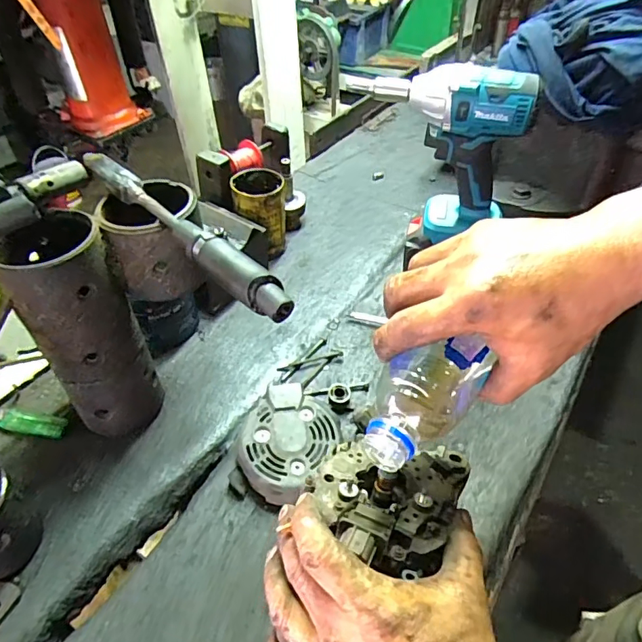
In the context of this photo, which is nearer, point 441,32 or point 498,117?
point 498,117

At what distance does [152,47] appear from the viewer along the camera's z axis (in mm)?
1070

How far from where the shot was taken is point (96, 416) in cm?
51.0

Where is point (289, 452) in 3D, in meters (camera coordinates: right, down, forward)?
(-0.032, 0.132, 0.490)

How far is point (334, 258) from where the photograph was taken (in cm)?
75.1

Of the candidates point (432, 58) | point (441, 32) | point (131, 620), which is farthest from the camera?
point (441, 32)

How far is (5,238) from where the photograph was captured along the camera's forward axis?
1.426 ft

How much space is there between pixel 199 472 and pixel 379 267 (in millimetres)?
386

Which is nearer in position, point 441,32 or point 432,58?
point 432,58

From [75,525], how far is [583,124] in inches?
30.10

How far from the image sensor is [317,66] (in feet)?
3.963

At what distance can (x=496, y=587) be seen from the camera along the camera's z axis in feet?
1.486

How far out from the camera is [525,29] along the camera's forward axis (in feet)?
2.190

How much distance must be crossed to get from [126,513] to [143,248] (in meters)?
0.260

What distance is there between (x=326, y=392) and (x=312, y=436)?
76mm

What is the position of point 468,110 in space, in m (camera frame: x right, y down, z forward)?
(0.147, -0.210, 0.488)

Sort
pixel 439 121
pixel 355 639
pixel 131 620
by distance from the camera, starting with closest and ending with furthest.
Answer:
pixel 355 639, pixel 131 620, pixel 439 121

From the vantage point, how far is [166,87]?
44.58 inches

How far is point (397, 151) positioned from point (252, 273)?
77.9 centimetres

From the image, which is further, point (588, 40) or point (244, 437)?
point (588, 40)

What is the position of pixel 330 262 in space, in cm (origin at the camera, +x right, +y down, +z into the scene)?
(1.4, -8.9, 74.4)

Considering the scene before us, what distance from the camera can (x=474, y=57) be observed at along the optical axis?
1248 mm

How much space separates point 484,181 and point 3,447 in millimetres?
609
